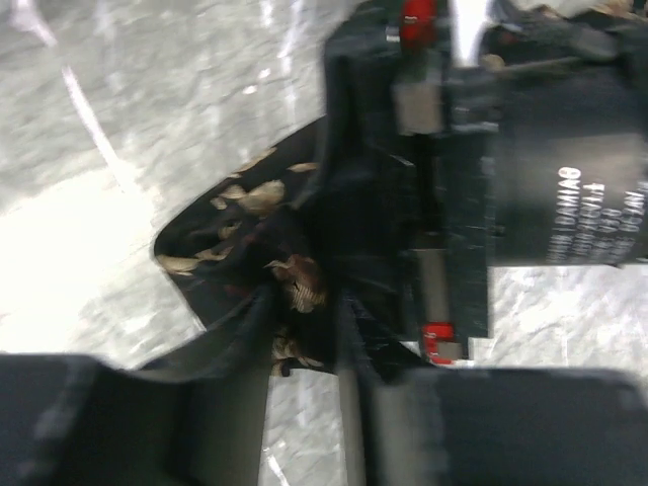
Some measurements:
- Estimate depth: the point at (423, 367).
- about 7.7 centimetres
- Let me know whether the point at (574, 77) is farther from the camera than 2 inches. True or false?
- true
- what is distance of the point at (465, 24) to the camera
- about 7.6 centimetres
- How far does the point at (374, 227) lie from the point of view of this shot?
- about 12.7 centimetres
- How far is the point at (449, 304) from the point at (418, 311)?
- about 0.9 centimetres
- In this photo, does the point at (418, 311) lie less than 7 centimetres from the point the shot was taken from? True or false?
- false
